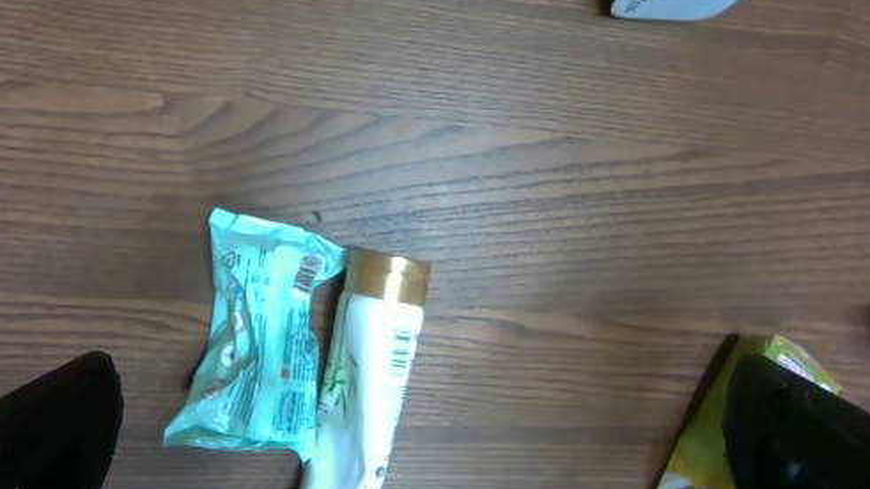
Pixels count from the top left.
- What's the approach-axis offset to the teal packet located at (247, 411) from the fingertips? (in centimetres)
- Approx. 14.8 centimetres.
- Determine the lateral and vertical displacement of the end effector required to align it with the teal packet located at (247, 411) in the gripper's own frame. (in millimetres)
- It's 88 millimetres left and 171 millimetres down.
